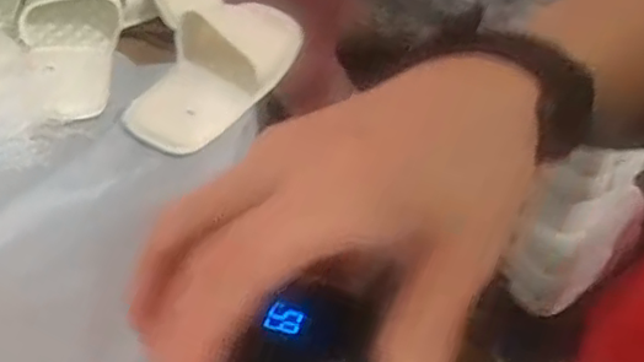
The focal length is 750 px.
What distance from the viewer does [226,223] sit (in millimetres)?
231

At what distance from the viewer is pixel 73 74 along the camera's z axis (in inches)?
25.98

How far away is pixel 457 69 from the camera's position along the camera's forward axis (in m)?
0.28

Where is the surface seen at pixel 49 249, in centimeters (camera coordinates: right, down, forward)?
(-19.4, 5.0, 51.2)

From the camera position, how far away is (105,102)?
648mm

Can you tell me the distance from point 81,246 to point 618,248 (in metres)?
0.53

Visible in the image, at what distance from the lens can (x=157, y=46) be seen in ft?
2.42

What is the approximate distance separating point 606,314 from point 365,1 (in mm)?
563

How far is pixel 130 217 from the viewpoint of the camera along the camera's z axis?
1.799 ft

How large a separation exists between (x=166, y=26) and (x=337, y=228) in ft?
1.90

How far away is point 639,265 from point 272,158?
635 mm

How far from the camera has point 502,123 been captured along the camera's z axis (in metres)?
0.26

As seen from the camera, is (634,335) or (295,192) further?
(634,335)

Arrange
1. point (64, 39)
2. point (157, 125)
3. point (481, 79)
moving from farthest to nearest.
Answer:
point (64, 39) → point (157, 125) → point (481, 79)

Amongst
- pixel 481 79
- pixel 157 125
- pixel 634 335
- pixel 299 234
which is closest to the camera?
pixel 299 234

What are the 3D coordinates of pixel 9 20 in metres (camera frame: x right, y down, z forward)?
(-0.317, -0.164, 0.710)

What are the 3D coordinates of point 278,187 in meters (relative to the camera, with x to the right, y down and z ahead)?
(-0.014, 0.002, 0.234)

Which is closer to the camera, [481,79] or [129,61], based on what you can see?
[481,79]

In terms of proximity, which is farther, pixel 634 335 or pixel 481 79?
pixel 634 335

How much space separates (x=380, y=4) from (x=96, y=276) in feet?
2.54

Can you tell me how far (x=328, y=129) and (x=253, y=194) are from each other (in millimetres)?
36

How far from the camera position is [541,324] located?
0.81 metres

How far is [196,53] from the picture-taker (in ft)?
2.31
